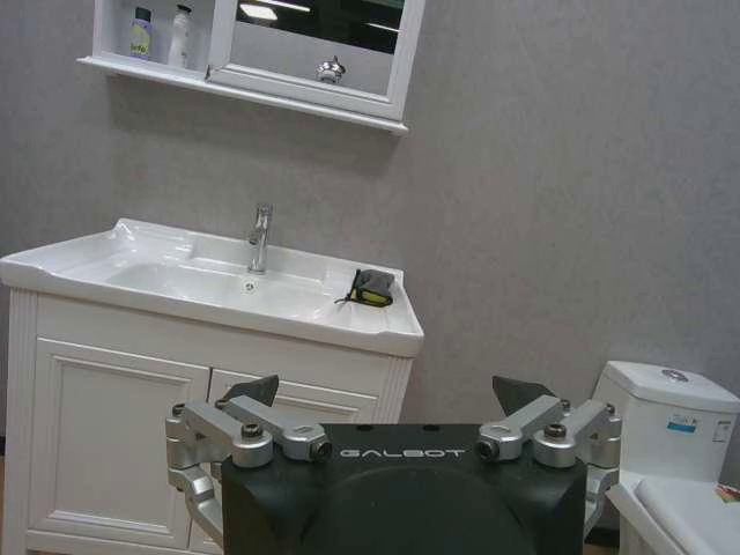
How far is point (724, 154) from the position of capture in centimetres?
126.3

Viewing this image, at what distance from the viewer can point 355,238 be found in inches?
50.56

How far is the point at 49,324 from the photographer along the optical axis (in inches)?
32.97

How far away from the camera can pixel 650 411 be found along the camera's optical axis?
121.4cm

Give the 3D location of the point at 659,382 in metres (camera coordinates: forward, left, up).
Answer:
(1.245, -0.839, -0.287)

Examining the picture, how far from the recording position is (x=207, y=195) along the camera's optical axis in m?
1.242

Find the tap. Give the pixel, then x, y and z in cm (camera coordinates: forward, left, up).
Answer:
(261,237), at (118.9, 26.3, 11.2)

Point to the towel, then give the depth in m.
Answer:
(371, 288), 1.154 m

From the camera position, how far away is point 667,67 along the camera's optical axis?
1.203 metres

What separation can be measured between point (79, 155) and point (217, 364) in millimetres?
774

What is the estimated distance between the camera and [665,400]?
1.208m

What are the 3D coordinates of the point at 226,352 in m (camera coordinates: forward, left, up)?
(0.859, 0.259, -0.138)

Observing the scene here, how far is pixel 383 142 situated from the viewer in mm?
1223

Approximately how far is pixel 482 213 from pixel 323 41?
620 millimetres

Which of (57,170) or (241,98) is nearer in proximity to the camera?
(241,98)

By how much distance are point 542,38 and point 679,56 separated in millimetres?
383

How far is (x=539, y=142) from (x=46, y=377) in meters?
1.298

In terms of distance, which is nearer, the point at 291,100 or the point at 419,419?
the point at 291,100
